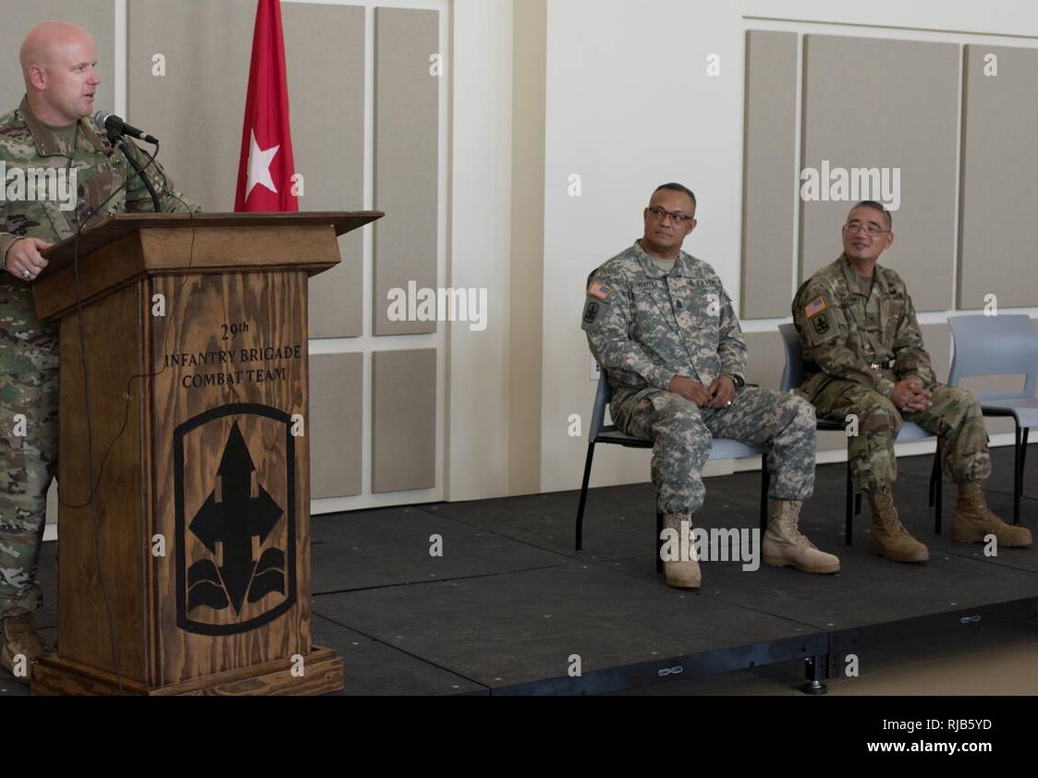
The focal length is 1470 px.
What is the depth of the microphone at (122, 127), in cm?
310.0
